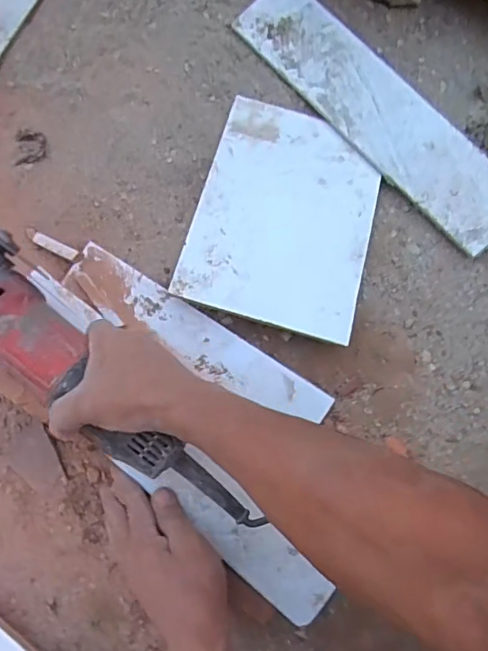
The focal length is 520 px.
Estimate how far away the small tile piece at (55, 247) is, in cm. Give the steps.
Edges: (32, 235), (76, 258)
True size ≈ 5.2 cm
Size in pixels = sqrt((76 - 32)^2 + (258 - 235)^2) = 50 px
Depth = focal length * true size / size in pixels = 520 * 5.2 / 50 = 54.1 cm
